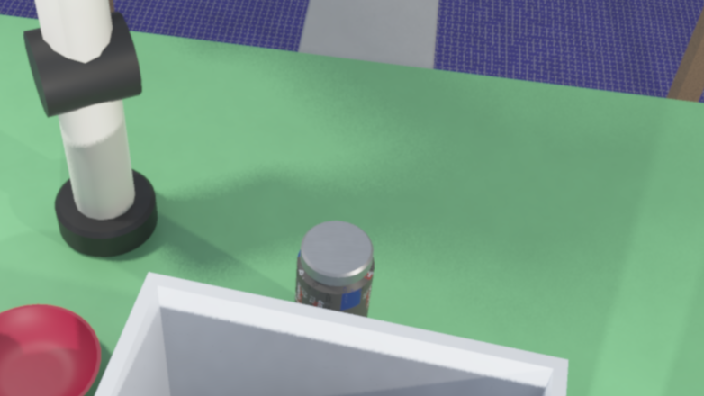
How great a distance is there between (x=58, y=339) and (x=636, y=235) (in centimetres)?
55.9

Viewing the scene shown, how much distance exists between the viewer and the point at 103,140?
0.846m

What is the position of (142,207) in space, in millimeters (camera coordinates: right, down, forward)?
(-194, 9, 929)

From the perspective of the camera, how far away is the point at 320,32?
1.942 meters

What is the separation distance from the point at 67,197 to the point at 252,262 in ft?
0.594

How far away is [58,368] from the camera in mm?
844

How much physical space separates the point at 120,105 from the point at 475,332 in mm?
371

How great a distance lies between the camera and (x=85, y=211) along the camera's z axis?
35.93 inches

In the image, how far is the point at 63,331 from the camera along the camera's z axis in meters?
0.860

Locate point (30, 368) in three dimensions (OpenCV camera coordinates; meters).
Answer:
(-0.270, 0.143, 0.843)

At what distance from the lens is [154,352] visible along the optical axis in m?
0.735

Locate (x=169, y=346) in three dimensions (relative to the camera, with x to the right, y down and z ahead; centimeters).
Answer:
(-13.8, 11.2, 76.0)

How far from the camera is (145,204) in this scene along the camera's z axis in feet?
3.056

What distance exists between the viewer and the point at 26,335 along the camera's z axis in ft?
2.818

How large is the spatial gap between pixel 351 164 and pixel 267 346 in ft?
1.112

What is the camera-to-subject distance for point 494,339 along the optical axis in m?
0.901
